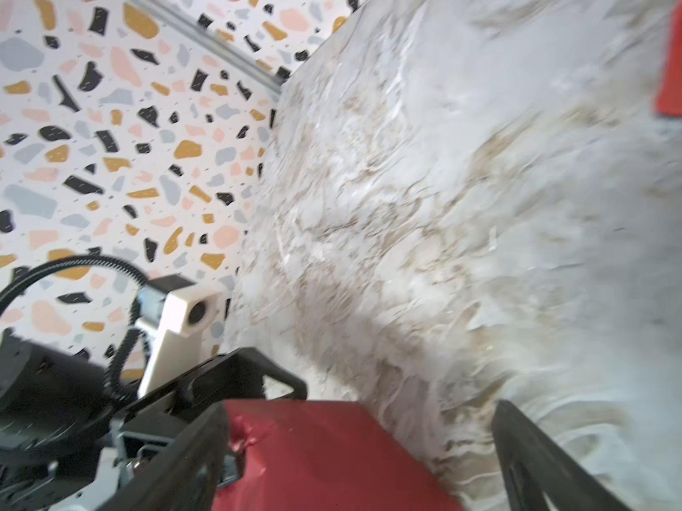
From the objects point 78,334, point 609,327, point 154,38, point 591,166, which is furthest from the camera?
point 154,38

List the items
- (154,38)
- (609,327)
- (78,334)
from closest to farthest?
(609,327), (78,334), (154,38)

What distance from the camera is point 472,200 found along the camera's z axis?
0.234 m

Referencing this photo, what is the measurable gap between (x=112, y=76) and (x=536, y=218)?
82.1 centimetres

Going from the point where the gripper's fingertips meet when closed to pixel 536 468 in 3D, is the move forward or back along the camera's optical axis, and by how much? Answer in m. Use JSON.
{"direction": "back", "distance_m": 0.026}

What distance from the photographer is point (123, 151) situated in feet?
2.121

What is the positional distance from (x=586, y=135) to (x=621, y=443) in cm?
17.0

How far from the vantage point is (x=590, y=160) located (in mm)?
172

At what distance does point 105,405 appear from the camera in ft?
0.857

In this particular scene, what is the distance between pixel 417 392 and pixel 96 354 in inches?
27.64

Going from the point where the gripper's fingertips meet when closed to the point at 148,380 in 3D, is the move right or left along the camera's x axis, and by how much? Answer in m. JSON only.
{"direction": "left", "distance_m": 0.153}

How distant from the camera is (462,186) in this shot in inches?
9.70

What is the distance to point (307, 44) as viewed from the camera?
2.163 ft

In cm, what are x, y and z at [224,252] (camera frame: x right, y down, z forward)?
(-29.6, -0.7, 76.1)

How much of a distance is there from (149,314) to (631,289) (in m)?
0.316

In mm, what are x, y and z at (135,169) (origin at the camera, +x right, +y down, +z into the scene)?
(-445, -177, 659)

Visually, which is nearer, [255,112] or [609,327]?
[609,327]

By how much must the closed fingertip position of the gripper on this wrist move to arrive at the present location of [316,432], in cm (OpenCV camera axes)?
(-2.3, 6.9, 11.3)

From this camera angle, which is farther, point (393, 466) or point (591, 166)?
point (393, 466)

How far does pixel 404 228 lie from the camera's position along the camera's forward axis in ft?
0.958

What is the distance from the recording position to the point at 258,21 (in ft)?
2.081

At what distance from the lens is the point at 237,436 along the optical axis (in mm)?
191

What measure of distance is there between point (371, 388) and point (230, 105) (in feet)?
2.448

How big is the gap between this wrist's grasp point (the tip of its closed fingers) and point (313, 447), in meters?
0.120

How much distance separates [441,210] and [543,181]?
0.277ft

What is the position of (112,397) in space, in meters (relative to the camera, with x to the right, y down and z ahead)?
(-0.197, 0.115, 0.265)
